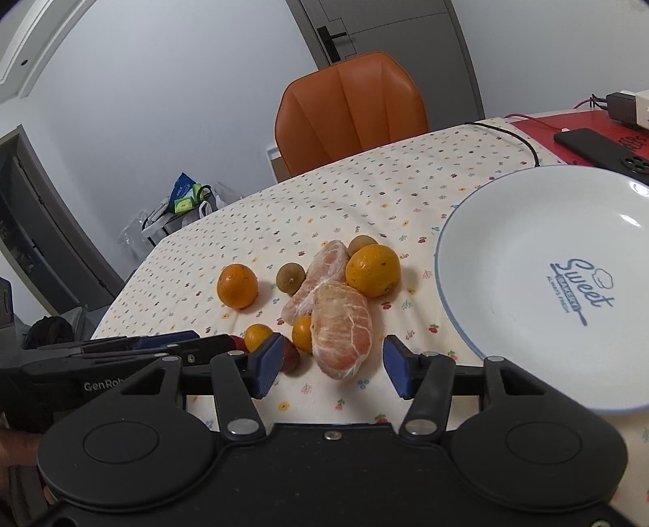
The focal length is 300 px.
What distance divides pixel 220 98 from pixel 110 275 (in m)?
1.980

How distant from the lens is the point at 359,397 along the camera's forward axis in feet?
0.552

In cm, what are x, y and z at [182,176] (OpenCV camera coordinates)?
(-107.1, -64.2, 188.9)

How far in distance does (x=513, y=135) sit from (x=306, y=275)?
0.952 feet

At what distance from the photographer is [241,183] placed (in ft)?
6.462

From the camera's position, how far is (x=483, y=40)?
1.067m

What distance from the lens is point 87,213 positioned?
210.4 centimetres

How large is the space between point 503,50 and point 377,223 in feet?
4.389

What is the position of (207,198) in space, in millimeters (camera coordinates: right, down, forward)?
(-796, -437, 1764)

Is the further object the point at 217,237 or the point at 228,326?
the point at 217,237

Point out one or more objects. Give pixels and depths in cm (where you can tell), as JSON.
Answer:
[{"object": "phone", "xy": [600, 147]}, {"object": "white plate", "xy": [539, 226], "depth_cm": 19.4}]

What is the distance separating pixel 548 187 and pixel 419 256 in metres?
0.126

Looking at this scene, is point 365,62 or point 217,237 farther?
point 365,62

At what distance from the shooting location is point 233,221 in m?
0.479

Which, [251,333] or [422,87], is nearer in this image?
[251,333]

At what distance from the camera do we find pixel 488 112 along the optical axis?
1459mm

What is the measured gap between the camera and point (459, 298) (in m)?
0.157

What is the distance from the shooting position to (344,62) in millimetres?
846
